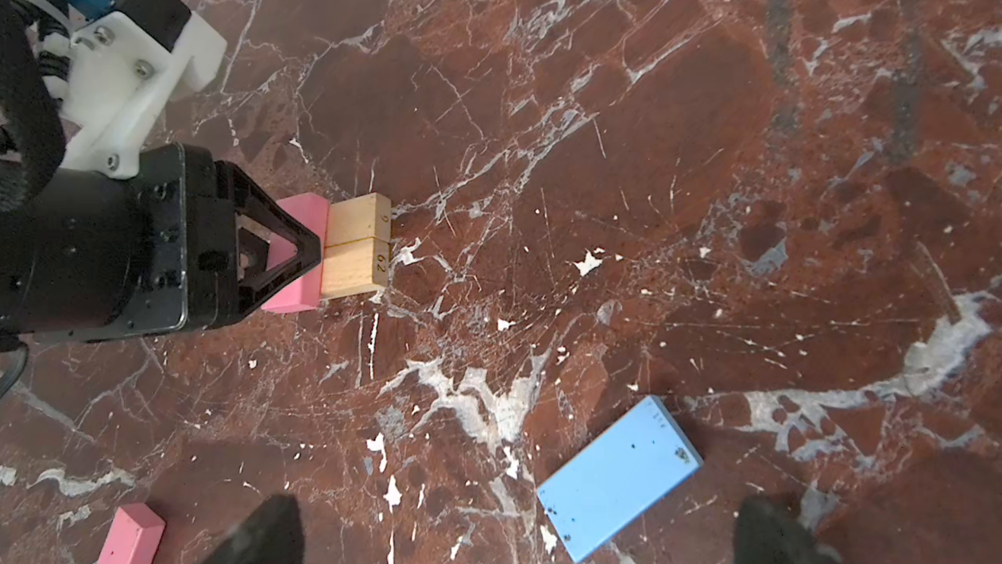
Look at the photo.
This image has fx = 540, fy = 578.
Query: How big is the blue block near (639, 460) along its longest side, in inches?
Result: ~2.4 in
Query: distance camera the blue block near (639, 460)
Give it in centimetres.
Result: ~20.5 cm
